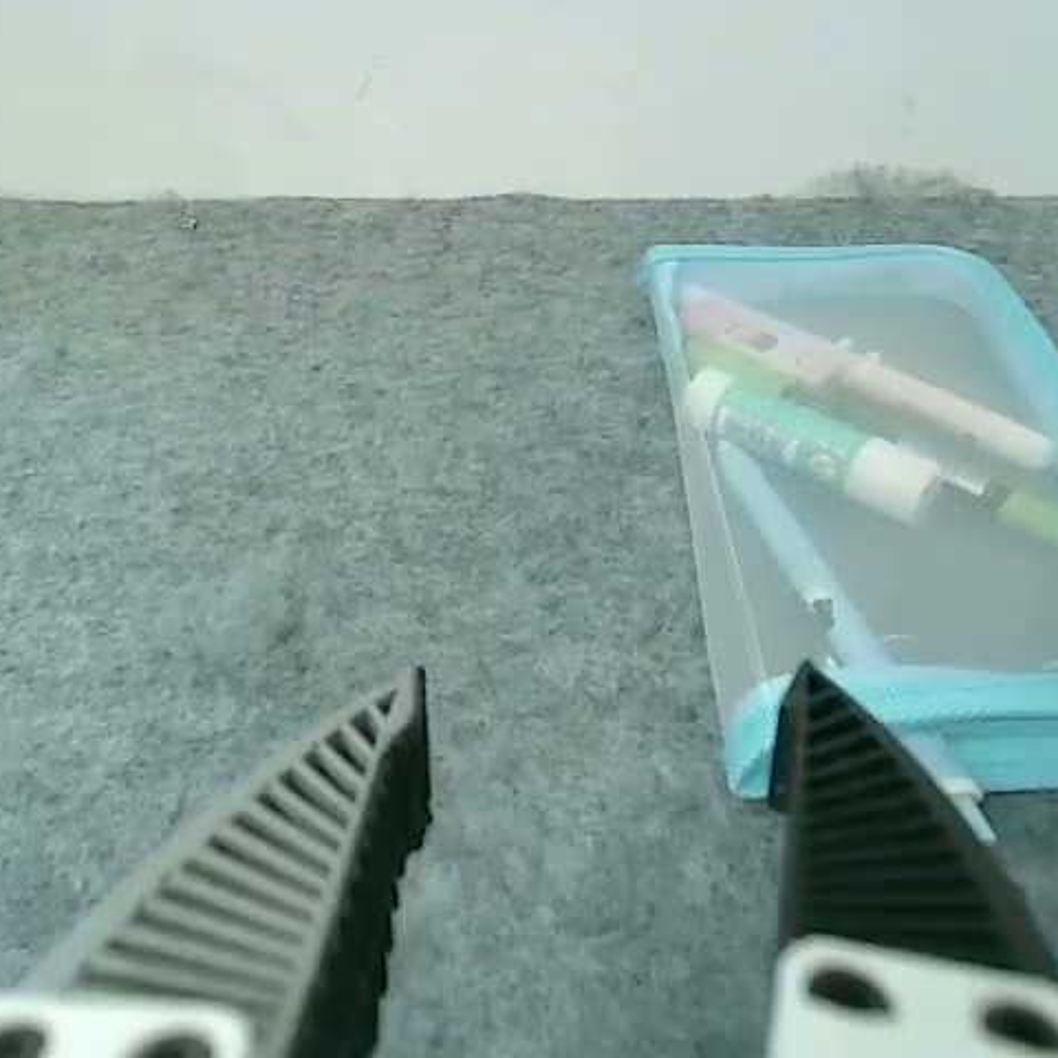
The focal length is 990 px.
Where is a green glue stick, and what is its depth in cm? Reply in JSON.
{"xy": [880, 474], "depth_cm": 28.4}
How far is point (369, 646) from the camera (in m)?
0.258
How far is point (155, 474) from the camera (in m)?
0.309
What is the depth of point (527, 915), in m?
0.207
